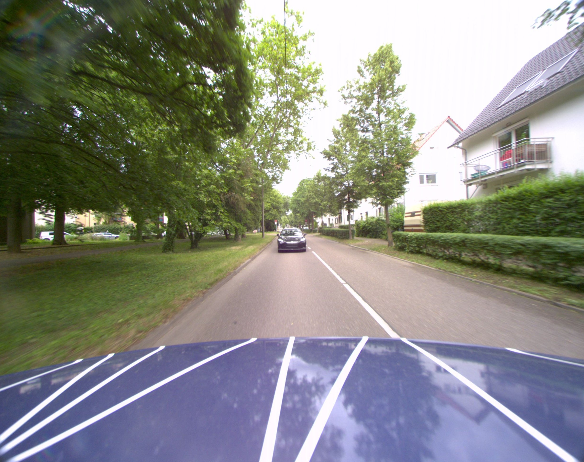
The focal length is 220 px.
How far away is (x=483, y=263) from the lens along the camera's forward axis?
19.6 feet

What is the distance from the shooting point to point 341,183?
18.9 meters

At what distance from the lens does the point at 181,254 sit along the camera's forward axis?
44.7 feet

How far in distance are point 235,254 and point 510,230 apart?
13.2 metres

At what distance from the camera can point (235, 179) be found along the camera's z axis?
47.0 ft

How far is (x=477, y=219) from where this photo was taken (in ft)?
32.7

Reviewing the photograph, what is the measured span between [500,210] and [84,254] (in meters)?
23.1

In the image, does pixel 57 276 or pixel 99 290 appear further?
pixel 57 276

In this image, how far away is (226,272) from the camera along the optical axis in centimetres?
763

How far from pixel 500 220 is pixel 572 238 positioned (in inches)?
90.5

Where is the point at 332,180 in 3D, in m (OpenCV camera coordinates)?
(3.70, -4.64, 19.72)

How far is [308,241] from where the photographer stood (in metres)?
24.4

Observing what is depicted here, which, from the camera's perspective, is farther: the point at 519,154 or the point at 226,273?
the point at 519,154

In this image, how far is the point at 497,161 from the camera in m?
12.0

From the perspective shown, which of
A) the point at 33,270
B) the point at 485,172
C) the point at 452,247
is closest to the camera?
the point at 452,247

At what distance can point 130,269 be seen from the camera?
9352mm

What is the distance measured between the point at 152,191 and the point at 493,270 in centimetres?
1124

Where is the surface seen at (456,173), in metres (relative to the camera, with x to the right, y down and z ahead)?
(16.37, -5.75, 21.48)

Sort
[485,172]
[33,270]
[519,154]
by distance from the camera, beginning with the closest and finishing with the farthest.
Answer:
[33,270] < [519,154] < [485,172]

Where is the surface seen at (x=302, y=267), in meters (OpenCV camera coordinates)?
(0.43, 1.51, 8.91)

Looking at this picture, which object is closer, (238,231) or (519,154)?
(519,154)

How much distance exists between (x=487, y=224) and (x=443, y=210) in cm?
272

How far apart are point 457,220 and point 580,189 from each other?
4.82 metres
